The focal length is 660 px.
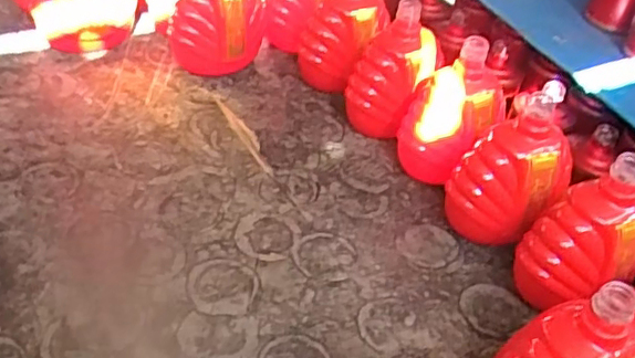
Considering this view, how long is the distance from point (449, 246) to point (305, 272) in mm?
154

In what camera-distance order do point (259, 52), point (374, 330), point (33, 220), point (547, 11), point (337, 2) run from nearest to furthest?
point (374, 330) → point (33, 220) → point (337, 2) → point (259, 52) → point (547, 11)

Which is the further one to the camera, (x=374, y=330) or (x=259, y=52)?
(x=259, y=52)

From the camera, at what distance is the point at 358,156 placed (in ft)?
2.580

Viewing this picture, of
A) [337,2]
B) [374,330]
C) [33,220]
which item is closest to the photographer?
[374,330]

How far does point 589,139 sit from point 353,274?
341mm

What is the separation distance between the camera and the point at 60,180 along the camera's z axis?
2.356 ft

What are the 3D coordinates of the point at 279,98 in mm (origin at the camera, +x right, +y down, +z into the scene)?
(-50, -105, 861)

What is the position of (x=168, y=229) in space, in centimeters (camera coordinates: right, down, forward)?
(-15.4, 5.2, 68.2)

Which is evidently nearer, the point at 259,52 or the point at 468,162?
the point at 468,162

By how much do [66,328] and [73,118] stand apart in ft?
1.040

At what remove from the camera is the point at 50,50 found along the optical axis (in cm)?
88.6

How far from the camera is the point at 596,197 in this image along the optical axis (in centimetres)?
56.0

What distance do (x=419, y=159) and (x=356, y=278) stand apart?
164mm

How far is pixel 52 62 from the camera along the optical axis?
0.877 meters

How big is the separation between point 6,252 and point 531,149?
514mm

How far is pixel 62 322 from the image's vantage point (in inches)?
22.85

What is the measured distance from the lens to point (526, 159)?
63.2 centimetres

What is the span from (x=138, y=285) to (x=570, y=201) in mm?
401

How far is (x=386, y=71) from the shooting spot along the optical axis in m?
0.753

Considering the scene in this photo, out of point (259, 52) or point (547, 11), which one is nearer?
point (259, 52)

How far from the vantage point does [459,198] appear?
2.218 feet

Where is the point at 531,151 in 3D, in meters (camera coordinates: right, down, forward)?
(0.204, -0.026, 0.630)
